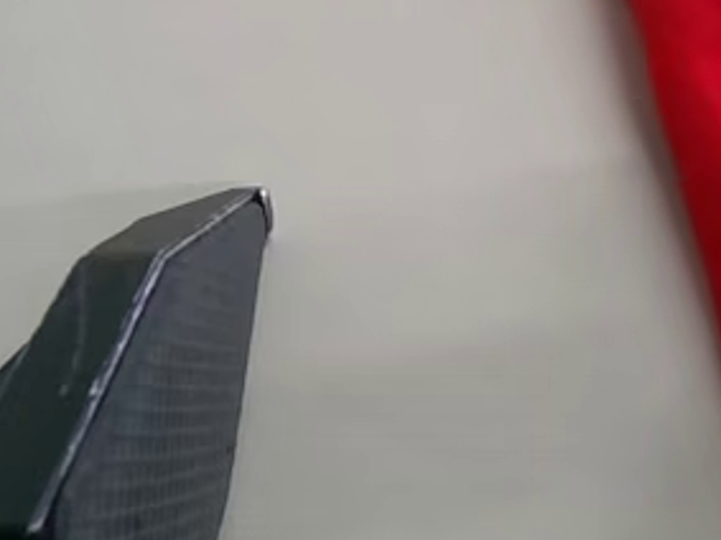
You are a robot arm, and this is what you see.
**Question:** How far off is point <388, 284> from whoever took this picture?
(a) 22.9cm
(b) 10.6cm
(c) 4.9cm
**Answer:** b

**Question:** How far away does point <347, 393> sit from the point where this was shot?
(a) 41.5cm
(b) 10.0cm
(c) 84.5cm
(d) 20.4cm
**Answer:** b

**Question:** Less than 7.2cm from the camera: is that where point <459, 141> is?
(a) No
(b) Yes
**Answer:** a

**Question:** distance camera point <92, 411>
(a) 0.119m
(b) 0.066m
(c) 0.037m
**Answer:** b

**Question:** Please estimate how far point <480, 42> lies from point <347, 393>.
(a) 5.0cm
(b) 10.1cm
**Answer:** a

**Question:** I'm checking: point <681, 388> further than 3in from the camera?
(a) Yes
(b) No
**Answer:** a

